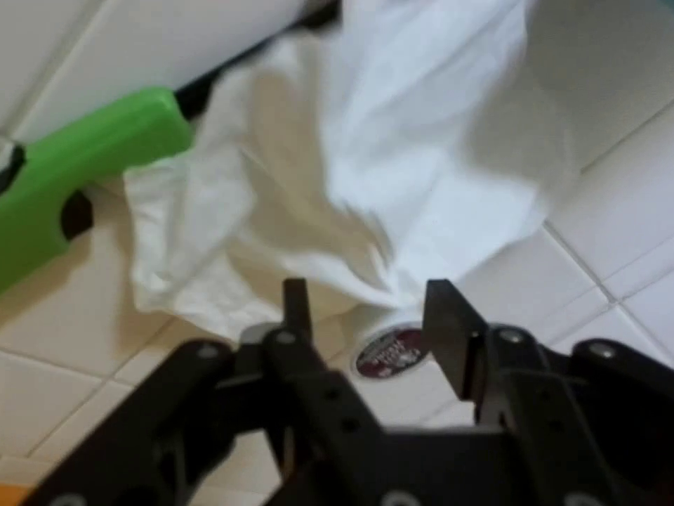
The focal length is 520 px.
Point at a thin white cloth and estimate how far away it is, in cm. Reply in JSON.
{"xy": [375, 164], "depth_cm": 18.2}
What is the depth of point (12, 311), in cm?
23.8
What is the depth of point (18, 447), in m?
0.32
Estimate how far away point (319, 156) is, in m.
0.17
